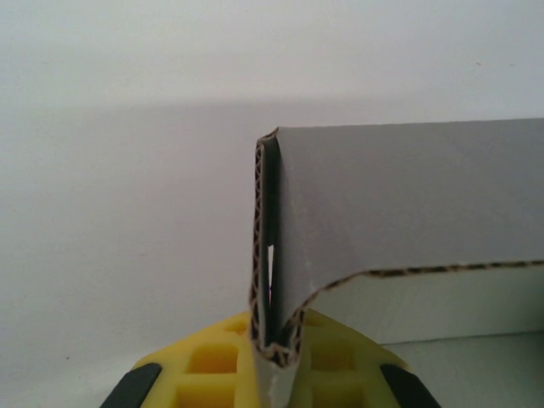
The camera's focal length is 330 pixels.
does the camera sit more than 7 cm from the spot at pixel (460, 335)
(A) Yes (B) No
A
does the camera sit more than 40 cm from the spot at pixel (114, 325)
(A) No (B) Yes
A
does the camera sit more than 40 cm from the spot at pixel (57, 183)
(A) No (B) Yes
A
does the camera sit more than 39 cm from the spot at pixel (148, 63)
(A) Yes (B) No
B
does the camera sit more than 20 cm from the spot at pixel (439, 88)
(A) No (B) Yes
B
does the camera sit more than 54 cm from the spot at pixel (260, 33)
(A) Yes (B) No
B
